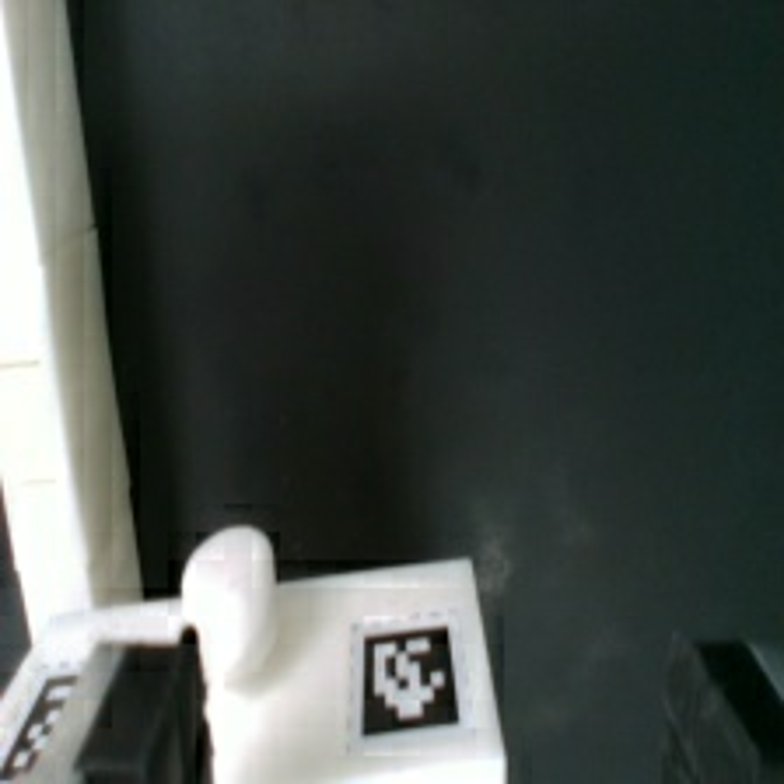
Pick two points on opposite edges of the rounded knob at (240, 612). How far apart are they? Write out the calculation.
Actual size ≈ 1.9 cm
Edge pixels: (183, 612), (274, 612)
Size in pixels = 274 - 183 = 91 px
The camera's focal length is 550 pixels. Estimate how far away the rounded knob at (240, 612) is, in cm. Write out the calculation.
Depth = focal length × actual size / size in pixels = 550 × 1.9 / 91 = 11.5 cm
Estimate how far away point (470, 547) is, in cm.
20.0
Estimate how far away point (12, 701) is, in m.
0.127
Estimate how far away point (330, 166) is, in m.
0.173
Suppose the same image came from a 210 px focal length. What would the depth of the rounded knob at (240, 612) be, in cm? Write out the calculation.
Depth = focal length × actual size / size in pixels = 210 × 1.9 / 91 = 4.4 cm
